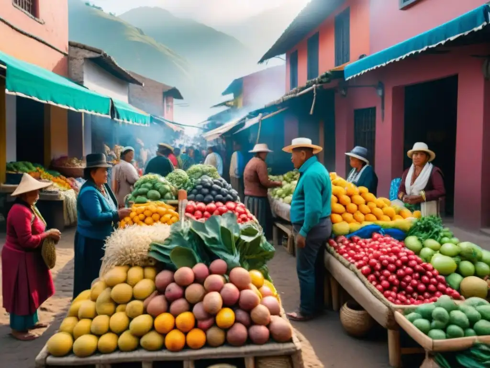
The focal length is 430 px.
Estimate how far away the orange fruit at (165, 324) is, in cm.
270.3
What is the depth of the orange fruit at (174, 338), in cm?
265.7
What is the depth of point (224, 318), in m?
2.70
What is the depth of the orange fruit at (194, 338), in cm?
268.4
